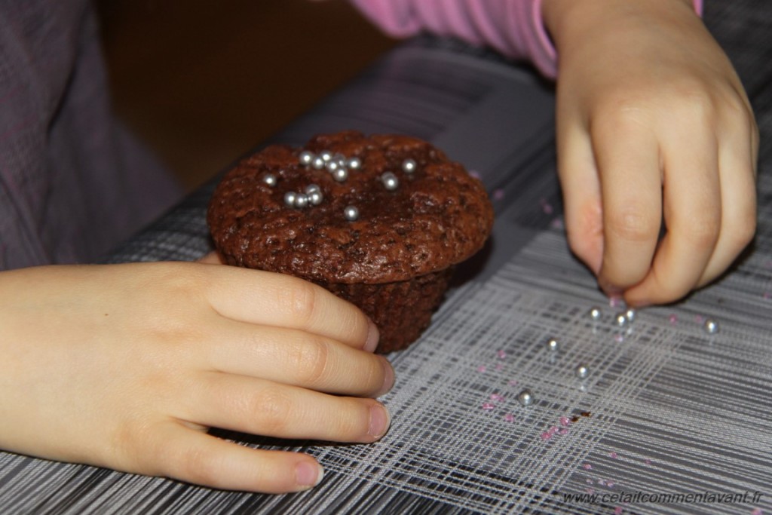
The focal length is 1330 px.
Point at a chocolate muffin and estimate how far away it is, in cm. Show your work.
Pixel: (356, 222)
Opposite edges: (212, 196), (481, 245)
Size in pixels = sqrt((481 - 212)**2 + (245 - 196)**2) = 273 px
Real size ~ 7.2 cm
Depth = focal length * real size / size in pixels = 1330 * 7.2 / 273 = 35.1 cm
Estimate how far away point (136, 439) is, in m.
0.319
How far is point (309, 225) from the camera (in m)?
0.344
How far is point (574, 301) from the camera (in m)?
0.379
